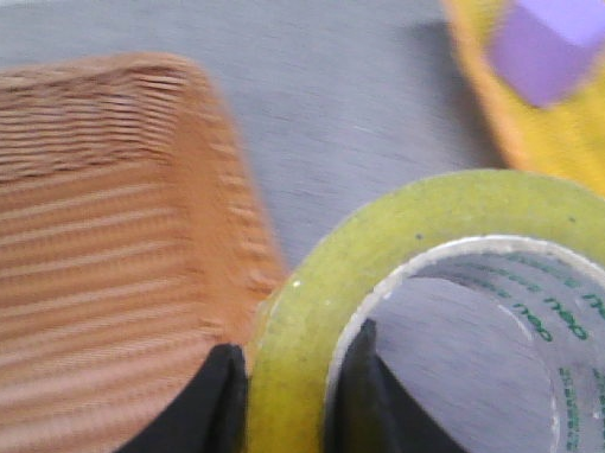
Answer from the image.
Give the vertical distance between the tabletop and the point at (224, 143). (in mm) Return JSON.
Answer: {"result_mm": 66}
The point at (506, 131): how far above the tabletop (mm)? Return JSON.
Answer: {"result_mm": 66}
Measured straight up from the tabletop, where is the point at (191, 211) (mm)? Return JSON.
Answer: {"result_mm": 21}
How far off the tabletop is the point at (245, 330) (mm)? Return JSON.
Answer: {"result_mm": 37}
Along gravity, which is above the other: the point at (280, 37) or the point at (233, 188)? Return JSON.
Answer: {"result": "point at (233, 188)"}
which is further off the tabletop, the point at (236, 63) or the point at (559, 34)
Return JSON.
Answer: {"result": "point at (559, 34)"}
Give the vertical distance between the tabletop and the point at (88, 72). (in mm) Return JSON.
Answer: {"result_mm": 65}
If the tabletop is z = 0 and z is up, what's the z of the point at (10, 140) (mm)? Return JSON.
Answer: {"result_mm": 29}
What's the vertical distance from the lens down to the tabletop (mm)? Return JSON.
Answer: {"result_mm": 314}
